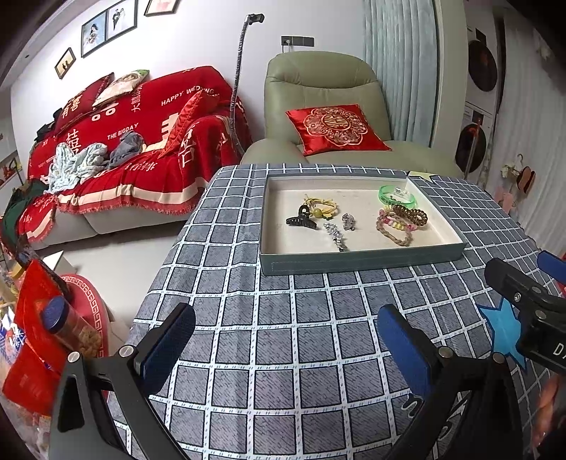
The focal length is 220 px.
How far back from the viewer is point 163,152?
937 millimetres

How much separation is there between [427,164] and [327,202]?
74.4 centimetres

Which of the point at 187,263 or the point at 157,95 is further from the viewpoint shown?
the point at 157,95

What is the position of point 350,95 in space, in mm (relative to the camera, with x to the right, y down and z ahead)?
(393, -886, 1061)

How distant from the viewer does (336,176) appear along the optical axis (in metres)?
0.39

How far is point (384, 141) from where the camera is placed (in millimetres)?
1084

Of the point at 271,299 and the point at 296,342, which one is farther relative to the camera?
the point at 271,299

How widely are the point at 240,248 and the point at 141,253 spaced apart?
1123 mm

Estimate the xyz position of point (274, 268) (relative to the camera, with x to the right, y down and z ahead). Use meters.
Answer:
(-0.012, 0.029, 0.246)

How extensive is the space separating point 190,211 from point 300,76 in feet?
3.26

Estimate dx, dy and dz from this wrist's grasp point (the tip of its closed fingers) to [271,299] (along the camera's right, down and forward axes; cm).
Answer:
(-1.5, 2.8, 9.9)

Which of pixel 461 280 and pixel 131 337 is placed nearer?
pixel 131 337

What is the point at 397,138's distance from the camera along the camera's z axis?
1191mm

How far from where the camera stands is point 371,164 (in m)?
0.76

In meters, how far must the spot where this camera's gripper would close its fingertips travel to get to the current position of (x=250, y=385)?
0.10

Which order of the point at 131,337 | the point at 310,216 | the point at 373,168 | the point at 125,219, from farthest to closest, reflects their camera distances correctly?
the point at 125,219
the point at 373,168
the point at 310,216
the point at 131,337

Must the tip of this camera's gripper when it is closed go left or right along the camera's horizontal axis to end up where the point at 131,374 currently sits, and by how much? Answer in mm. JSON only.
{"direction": "left", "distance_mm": 51}

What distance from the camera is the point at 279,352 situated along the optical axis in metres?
0.18

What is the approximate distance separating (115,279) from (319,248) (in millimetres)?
1224

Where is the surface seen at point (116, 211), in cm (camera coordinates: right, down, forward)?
(-91.7, -16.6, 91.7)

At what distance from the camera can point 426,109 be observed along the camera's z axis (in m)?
0.90

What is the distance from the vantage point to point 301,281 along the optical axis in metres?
0.25

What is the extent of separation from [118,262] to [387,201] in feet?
4.55

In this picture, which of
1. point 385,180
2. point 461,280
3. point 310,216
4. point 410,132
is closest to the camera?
point 461,280

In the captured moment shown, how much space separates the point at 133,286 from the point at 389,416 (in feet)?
3.89

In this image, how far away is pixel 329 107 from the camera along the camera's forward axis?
0.98m

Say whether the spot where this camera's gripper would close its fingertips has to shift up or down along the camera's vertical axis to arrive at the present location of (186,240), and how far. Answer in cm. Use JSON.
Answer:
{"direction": "up", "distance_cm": 3.7}
